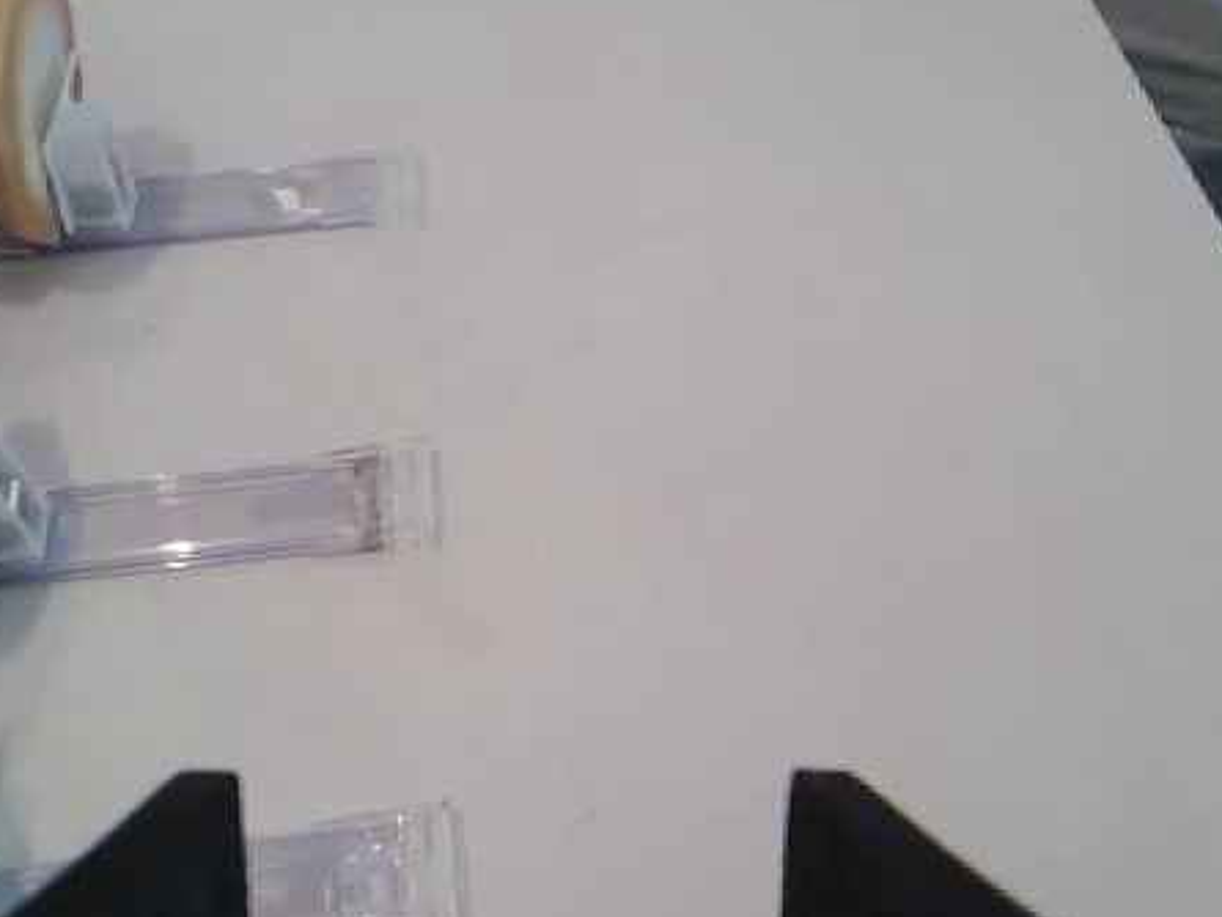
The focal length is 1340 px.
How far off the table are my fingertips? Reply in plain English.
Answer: The tips are 20.2 centimeters up.
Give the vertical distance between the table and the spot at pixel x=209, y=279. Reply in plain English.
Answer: It's 0.0 centimeters up.
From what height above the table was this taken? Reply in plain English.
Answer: It's 31.6 centimeters up.
